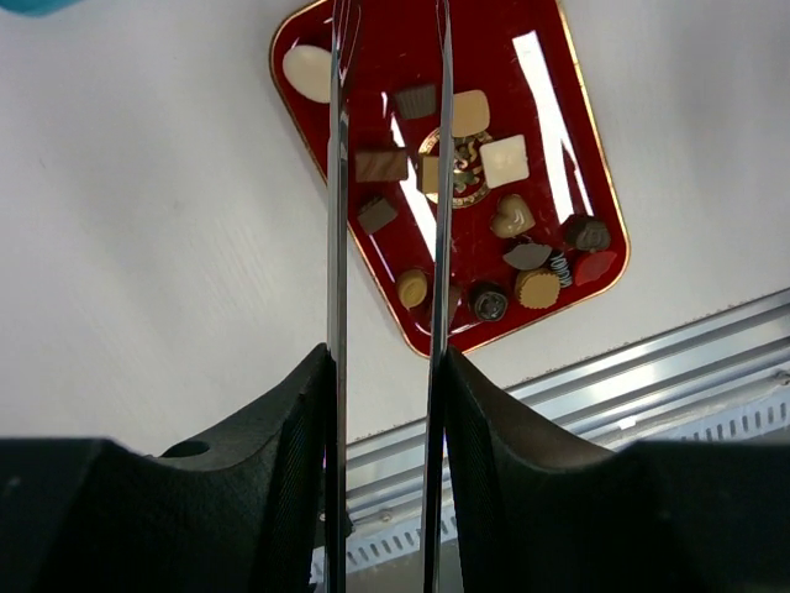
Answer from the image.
the chocolate at column 374, row 166 actual length:
1.3 inches
the tan square at column 470, row 105 real width:
0.9 inches
breadth of the chocolate at column 374, row 166:
0.7 inches
straight-line distance the red tray at column 514, row 54 to the tan square at column 470, row 105:
1.6 inches
